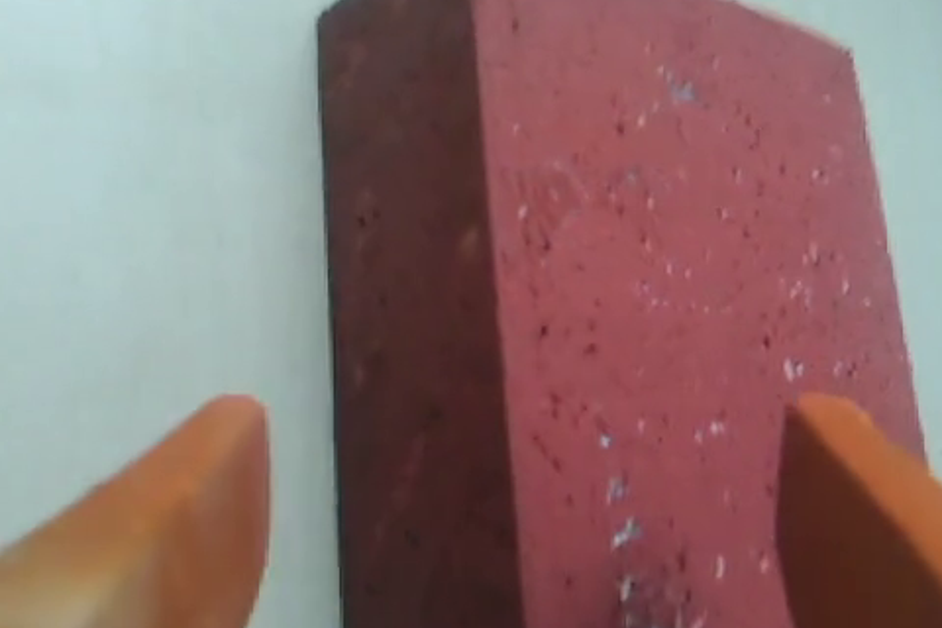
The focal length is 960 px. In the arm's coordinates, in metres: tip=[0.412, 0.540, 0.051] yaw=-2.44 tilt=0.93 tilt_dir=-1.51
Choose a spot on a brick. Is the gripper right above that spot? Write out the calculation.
Brick: pixel (660, 295)
Where the gripper would land: (290, 490)
Gap right in the picture: about 0.037 m
Gap up in the picture: about 0.031 m
Picture right, in the arm's axes = (cos(yaw), sin(yaw)) = (cos(-2.44), sin(-2.44)) = (-0.764, -0.645)
Picture up, in the arm's axes = (-sin(yaw), cos(yaw)) = (0.645, -0.764)
Move = gap right * picture right + gap up * picture up = 0.037 * (-0.764, -0.645) + 0.031 * (0.645, -0.764) = (-0.008, -0.048) m
Target = tip + move = (0.412, 0.540) + (-0.008, -0.048) = (0.404, 0.492) m
Distance to move = sqrt((-0.008)^2 + (-0.048)^2) = 0.049 m
Lined up (within 0.02 m)? 0.049 >= 0.02, so no
